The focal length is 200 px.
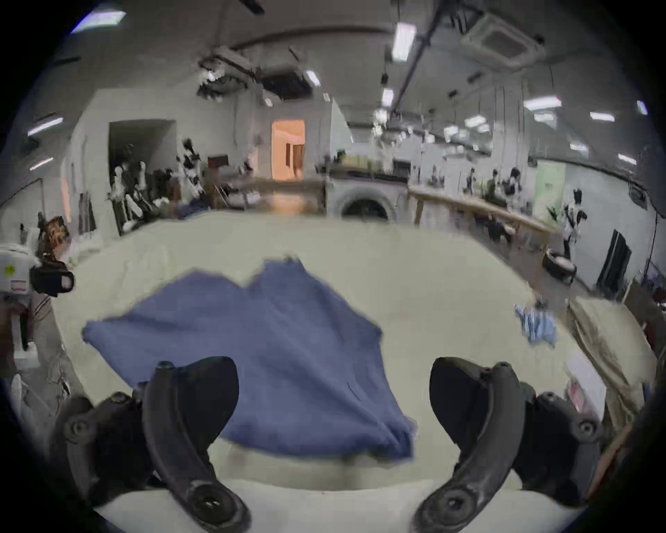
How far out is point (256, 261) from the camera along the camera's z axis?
22.16 inches

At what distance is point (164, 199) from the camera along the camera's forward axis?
2370 mm

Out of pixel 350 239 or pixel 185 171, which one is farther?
pixel 185 171

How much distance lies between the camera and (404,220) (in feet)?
4.583

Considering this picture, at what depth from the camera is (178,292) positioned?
38.1cm

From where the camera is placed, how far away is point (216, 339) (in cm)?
29.1

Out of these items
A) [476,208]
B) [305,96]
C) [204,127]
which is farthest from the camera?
[305,96]

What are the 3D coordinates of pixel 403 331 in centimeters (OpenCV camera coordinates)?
(13.6, 12.5, 35.2)

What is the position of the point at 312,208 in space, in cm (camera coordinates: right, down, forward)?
(-21.1, -59.6, 194.4)

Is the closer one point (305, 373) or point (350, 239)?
point (305, 373)

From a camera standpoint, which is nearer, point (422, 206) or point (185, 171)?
point (422, 206)

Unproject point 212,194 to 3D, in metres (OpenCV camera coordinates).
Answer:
(-2.925, -1.763, 4.023)

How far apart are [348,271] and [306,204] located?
1.739 m

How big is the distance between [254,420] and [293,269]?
35.5 centimetres

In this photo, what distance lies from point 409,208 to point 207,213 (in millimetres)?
1433

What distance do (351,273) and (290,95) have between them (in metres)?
6.692

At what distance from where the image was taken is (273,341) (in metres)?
0.300

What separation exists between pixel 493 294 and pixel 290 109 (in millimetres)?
7032

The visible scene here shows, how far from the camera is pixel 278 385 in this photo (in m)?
0.239

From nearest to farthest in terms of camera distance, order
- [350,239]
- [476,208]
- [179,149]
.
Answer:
[350,239]
[476,208]
[179,149]

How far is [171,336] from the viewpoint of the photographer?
27.2cm

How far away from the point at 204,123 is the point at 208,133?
342mm

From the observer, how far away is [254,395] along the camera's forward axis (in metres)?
0.221
